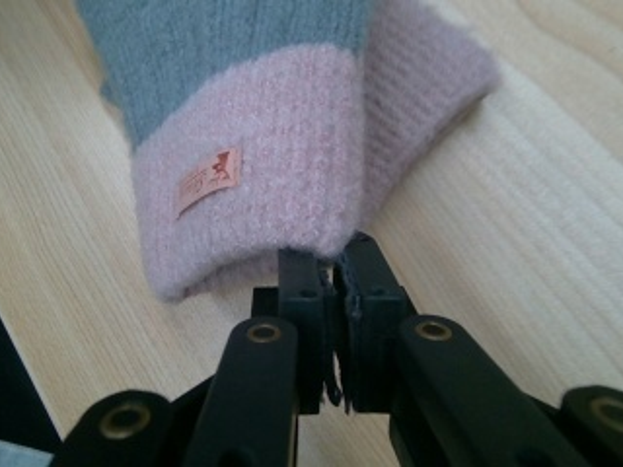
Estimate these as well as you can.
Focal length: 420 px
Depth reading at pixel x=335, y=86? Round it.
5 in, roughly.
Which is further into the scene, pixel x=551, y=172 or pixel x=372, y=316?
Pixel x=551, y=172.
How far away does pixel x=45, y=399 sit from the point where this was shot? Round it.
It's about 6 in away.
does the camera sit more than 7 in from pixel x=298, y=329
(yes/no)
no
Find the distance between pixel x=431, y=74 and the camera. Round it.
Pixel x=431, y=74 sits about 6 in away.
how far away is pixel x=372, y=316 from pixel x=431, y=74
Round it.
My estimate is 4 in.
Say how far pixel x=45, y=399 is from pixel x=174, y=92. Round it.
Around 5 in, point to point.
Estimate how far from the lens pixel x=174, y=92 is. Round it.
The camera is 5 in from pixel x=174, y=92.
